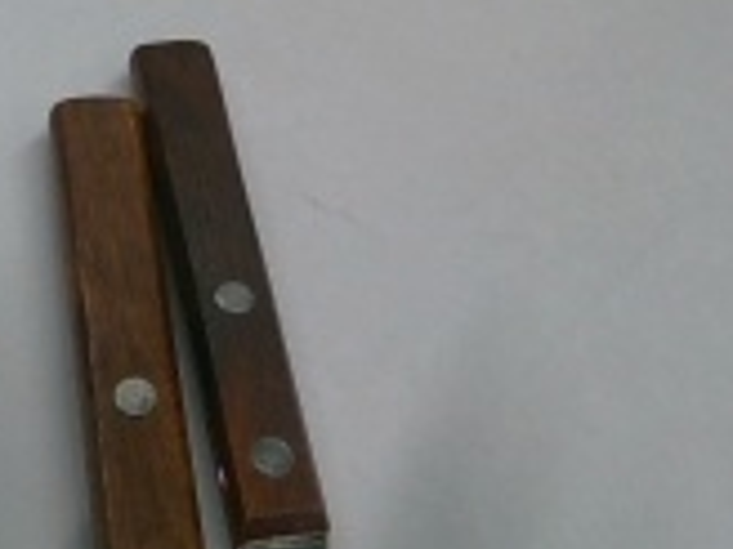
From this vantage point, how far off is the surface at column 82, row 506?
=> 13.2 cm.
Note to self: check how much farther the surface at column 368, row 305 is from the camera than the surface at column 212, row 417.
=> 2.7 cm.
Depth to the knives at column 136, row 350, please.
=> 13.7 cm.
